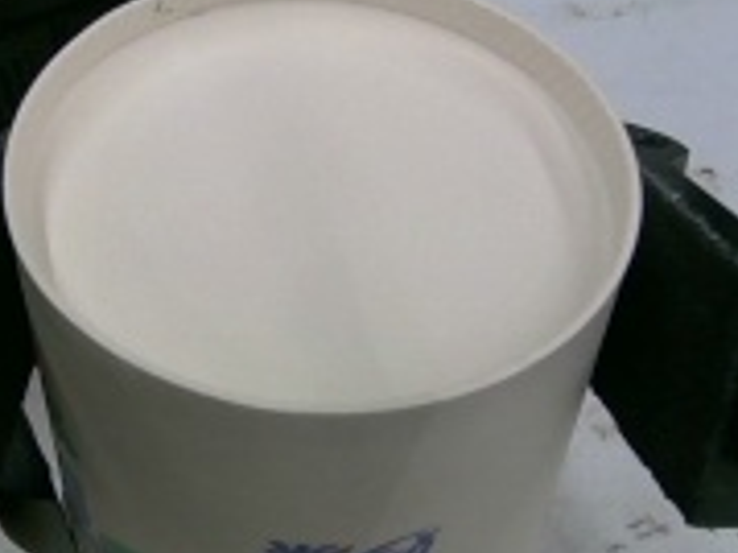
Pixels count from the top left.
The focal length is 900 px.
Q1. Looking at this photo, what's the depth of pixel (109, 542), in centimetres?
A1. 8.9 cm

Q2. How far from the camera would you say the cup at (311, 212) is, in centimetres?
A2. 8.2 cm

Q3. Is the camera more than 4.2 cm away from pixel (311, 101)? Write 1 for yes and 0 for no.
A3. 1

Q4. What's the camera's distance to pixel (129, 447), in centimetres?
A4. 7.6 cm

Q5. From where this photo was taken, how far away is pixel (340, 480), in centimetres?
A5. 7.3 cm

